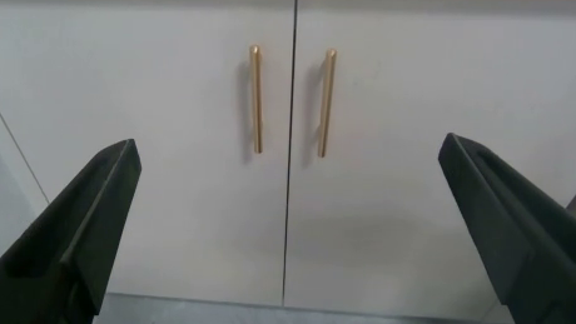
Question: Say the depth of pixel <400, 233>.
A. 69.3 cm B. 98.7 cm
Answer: A

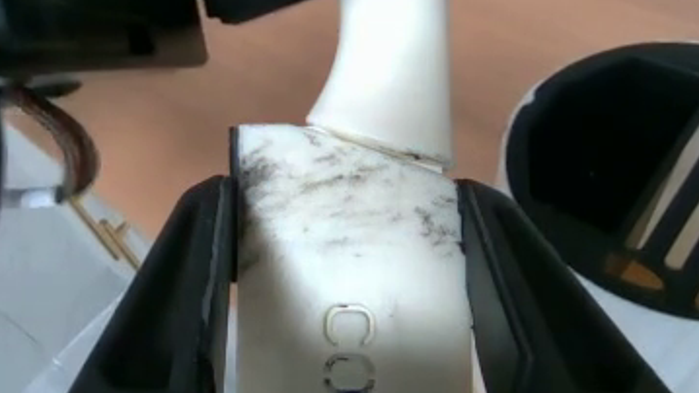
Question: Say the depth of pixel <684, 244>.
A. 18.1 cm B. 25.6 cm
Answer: B

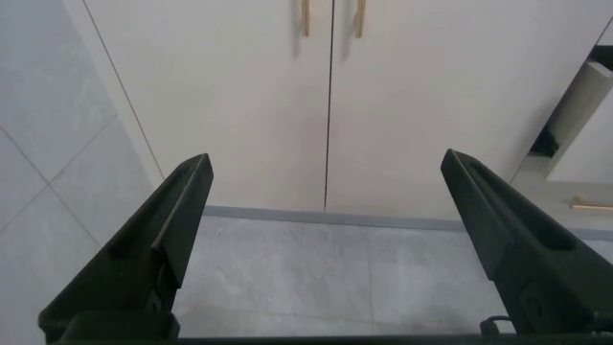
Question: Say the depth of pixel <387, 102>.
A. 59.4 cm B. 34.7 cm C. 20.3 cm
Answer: A

